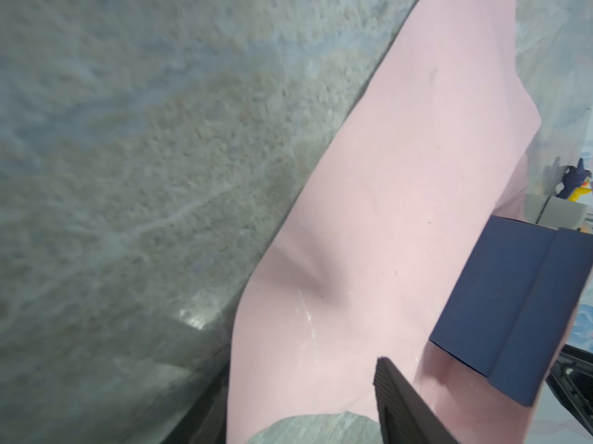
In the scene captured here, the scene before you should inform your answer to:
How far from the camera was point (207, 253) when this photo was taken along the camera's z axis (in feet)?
0.26

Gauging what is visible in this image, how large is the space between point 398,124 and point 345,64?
3.7cm

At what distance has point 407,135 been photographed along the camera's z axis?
114 millimetres

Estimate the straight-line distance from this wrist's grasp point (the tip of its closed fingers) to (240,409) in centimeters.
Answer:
3.2

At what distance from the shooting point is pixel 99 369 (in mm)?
69

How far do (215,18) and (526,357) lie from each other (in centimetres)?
25.7

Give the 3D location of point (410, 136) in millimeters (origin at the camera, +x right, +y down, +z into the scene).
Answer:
(54, -38, 115)

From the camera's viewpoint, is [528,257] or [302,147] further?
[528,257]

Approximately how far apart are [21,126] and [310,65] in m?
0.07

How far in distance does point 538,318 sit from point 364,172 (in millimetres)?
188

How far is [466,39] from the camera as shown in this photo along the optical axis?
12.3 cm

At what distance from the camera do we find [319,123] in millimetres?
89

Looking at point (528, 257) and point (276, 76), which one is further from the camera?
point (528, 257)

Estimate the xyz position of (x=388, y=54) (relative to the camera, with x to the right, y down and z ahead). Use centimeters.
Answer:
(3.7, -6.2, 9.8)

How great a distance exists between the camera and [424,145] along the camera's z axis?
0.402 ft

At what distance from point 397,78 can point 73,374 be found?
0.14 meters

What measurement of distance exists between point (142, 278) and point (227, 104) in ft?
0.16

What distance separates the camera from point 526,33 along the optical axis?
0.17m

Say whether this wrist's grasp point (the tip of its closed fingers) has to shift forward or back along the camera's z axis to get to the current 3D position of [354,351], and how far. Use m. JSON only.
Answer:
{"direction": "forward", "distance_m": 0.049}

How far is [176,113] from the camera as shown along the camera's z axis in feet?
0.21

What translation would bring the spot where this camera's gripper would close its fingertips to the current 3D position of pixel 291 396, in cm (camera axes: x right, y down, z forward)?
(-0.7, 2.6, 2.7)

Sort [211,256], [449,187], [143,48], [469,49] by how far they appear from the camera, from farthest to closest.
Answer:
1. [449,187]
2. [469,49]
3. [211,256]
4. [143,48]

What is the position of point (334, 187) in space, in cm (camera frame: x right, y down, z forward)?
(1.6, -1.3, 10.0)

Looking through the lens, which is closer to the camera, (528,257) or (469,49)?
(469,49)

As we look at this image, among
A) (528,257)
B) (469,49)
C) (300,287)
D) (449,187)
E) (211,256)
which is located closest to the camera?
(211,256)

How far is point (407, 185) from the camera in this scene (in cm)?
12.2

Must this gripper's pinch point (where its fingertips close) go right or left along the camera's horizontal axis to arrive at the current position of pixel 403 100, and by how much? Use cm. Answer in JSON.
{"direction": "right", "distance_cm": 4.3}
